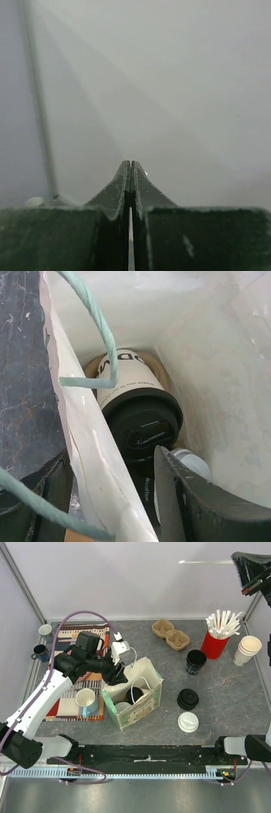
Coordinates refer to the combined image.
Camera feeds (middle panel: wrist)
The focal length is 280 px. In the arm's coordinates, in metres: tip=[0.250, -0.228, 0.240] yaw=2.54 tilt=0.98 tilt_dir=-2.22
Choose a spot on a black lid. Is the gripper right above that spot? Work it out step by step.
Black lid: pixel (137, 412)
Where the gripper would land: (113, 453)
Offset right in the image ≈ 0.026 m
Offset up in the image ≈ 0.034 m
Image right, in the arm's axes = (cos(yaw), sin(yaw)) = (cos(2.54), sin(2.54)) = (-0.824, 0.566)
Image up, in the arm's axes = (-sin(yaw), cos(yaw)) = (-0.566, -0.824)
Move = offset right × image right + offset up × image up = 0.026 × (-0.824, 0.566) + 0.034 × (-0.566, -0.824) = (-0.041, -0.013) m
Goal = tip + move = (0.250, -0.228) + (-0.041, -0.013) = (0.209, -0.241) m
Length of the move = √((-0.041)² + (-0.013)²) = 0.043 m
Lined up (within 0.02 m)? 0.043 ≥ 0.02, so no
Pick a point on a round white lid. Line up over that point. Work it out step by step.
Round white lid: pixel (191, 460)
Where the gripper would land: (113, 453)
Offset right in the image ≈ 0.082 m
Offset up in the image ≈ -0.009 m
Image right, in the arm's axes = (cos(yaw), sin(yaw)) = (cos(2.54), sin(2.54)) = (-0.824, 0.566)
Image up, in the arm's axes = (-sin(yaw), cos(yaw)) = (-0.566, -0.824)
Move = offset right × image right + offset up × image up = 0.082 × (-0.824, 0.566) + (-0.009) × (-0.566, -0.824) = (-0.062, 0.054) m
Goal = tip + move = (0.250, -0.228) + (-0.062, 0.054) = (0.188, -0.174) m
Length of the move = √((-0.062)² + 0.054²) = 0.082 m
Lined up to begin with (within 0.02 m)? 0.082 ≥ 0.02, so no
